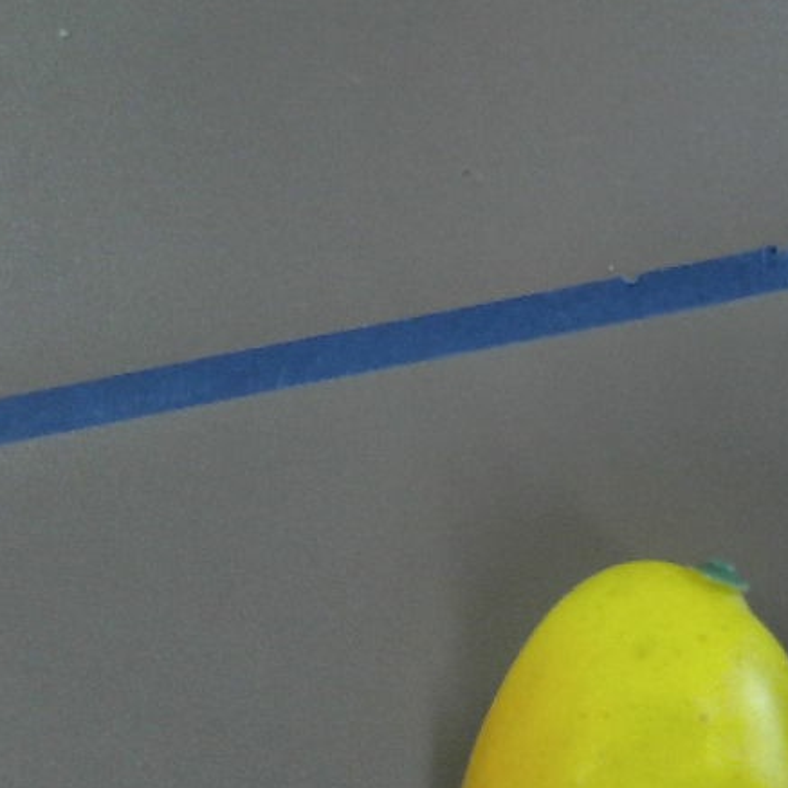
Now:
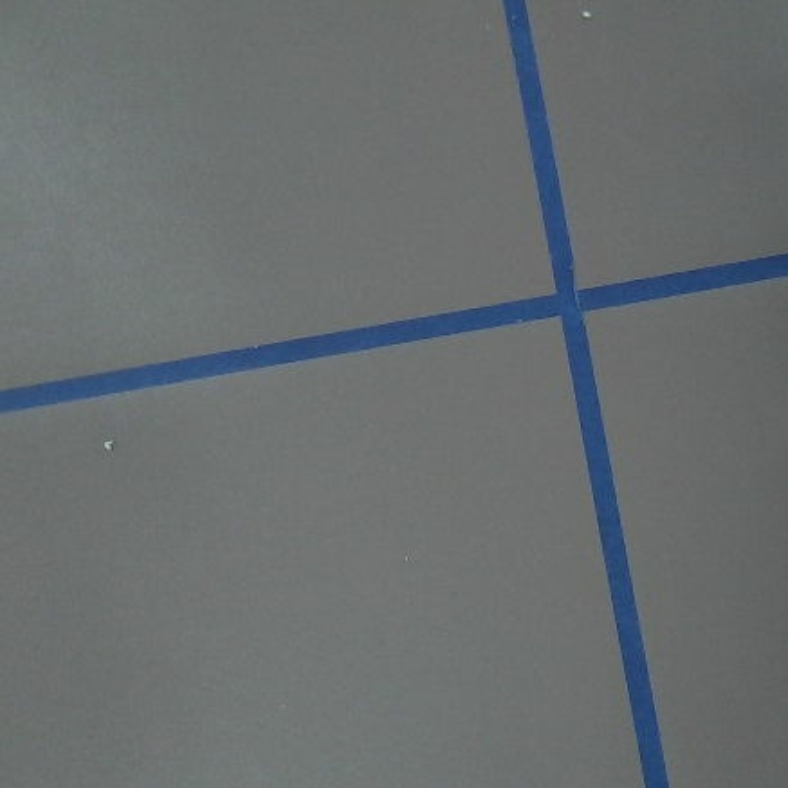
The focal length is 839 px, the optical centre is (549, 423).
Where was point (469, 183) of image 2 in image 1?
out of view
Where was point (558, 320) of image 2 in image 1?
out of view
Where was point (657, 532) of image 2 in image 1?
out of view
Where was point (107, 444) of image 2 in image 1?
out of view
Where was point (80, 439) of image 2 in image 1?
out of view
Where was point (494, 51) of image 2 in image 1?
out of view
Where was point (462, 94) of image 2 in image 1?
out of view
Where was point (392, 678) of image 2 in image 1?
out of view
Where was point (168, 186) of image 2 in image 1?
out of view
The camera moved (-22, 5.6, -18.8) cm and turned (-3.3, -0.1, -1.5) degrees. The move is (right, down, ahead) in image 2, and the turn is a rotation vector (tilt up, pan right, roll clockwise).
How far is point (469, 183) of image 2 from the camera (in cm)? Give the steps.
In image 1: out of view, so can't triangulate
Depth by eye ≈ 36.7 cm
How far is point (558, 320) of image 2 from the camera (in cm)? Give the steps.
In image 1: out of view, so can't triangulate
Depth by eye ≈ 36.2 cm
